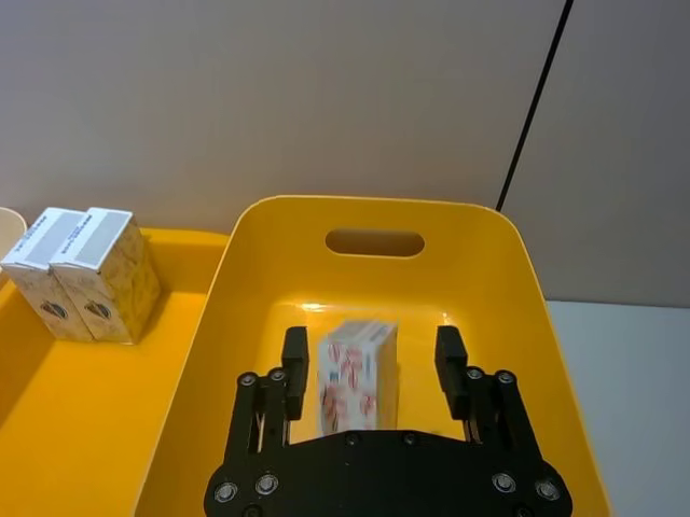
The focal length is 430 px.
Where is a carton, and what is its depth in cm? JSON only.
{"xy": [27, 261], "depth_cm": 29.1}
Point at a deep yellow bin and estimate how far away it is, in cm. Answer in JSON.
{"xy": [470, 280], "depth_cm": 35.8}
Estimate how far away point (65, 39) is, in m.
0.260
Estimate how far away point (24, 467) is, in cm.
29.3
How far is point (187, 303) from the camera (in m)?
0.393
